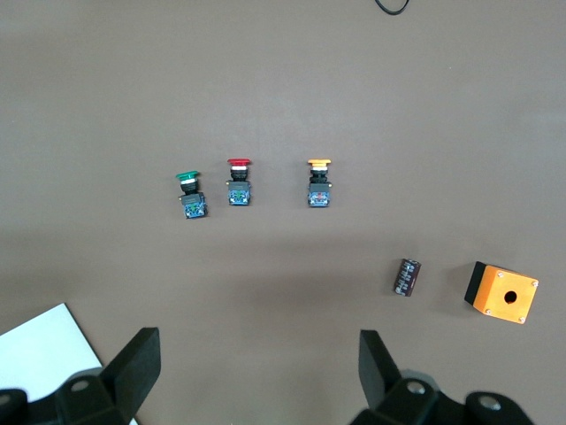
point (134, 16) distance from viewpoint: 22.7 in.
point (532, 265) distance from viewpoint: 24.1 in.
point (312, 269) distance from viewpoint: 24.5 in.
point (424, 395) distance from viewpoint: 4.0 in.
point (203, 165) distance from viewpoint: 23.8 in.
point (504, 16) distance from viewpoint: 22.3 in.
